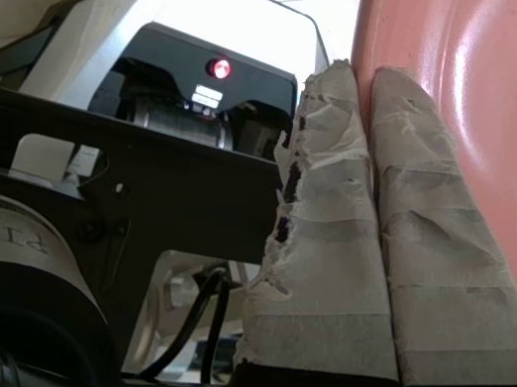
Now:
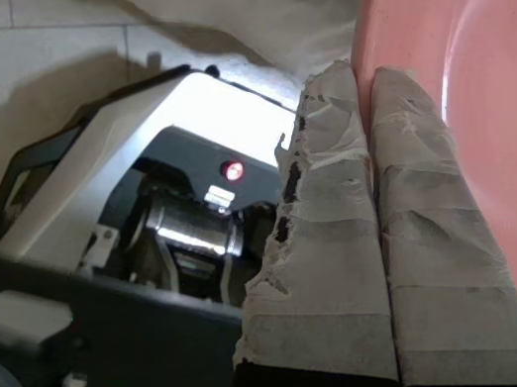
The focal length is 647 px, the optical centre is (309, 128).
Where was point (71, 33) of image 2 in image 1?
out of view
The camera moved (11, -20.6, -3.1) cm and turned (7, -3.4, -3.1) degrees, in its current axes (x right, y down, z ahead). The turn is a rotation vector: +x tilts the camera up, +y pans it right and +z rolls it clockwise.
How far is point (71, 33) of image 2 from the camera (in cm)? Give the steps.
In image 1: out of view, so can't triangulate
Depth by eye: about 107.7 cm
